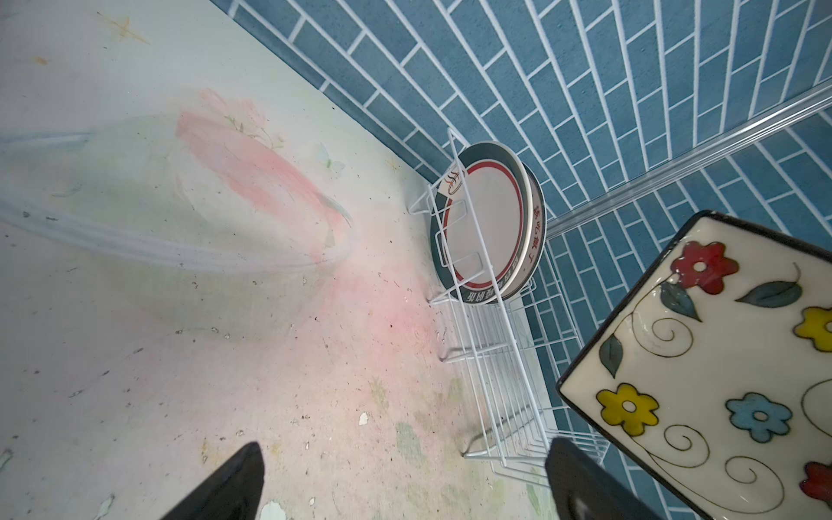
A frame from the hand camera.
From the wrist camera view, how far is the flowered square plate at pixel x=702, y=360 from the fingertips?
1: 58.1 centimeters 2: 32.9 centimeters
2
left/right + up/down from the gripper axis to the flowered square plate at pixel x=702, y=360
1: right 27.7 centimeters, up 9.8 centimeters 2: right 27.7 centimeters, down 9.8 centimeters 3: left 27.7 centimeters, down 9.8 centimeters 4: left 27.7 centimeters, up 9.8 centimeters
2
